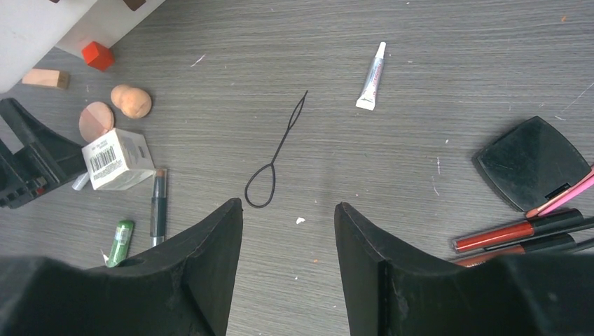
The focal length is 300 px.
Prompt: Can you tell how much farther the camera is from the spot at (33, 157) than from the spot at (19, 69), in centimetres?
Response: 6.1

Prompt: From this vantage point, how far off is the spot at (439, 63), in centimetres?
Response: 30.5

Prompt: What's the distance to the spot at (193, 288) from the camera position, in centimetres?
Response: 7.6

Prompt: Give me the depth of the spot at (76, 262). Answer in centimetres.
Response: 42.2

